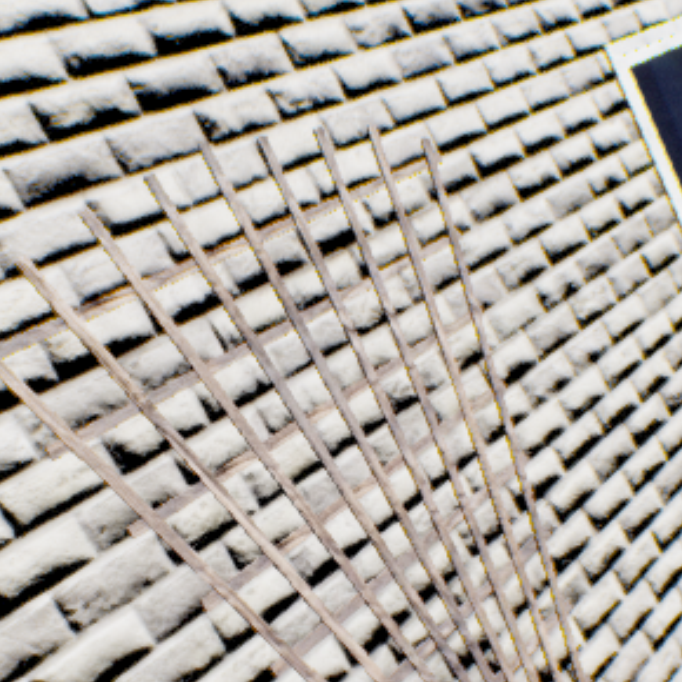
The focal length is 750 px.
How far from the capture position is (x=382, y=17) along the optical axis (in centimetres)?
251

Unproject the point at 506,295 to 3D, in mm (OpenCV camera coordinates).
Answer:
(513, -119, 2493)

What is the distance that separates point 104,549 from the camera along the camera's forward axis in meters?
1.51

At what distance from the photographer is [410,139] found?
243 centimetres

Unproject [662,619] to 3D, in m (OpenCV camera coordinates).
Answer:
(1.09, 0.96, 2.50)

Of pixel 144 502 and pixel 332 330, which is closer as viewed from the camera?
pixel 144 502

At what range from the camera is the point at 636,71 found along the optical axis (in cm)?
400

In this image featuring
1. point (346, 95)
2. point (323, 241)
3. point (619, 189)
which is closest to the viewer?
point (323, 241)

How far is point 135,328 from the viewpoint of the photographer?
5.64ft

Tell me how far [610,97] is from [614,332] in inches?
36.8

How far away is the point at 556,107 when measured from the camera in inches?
115

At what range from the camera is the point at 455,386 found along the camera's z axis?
7.25 ft

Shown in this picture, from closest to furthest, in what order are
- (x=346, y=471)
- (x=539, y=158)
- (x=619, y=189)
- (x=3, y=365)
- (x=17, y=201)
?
(x=3, y=365) < (x=17, y=201) < (x=346, y=471) < (x=539, y=158) < (x=619, y=189)

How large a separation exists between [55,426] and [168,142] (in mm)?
777

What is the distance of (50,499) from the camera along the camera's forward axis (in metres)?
1.48

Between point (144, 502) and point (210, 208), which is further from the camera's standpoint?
point (210, 208)

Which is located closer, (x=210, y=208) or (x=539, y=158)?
(x=210, y=208)

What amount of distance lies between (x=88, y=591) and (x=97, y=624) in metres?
0.07

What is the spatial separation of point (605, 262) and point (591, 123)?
527 millimetres

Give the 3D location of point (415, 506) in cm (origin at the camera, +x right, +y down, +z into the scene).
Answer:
(20, 46, 203)

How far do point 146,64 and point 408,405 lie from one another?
3.50 ft

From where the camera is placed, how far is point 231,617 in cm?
162

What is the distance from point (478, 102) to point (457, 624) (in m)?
1.66
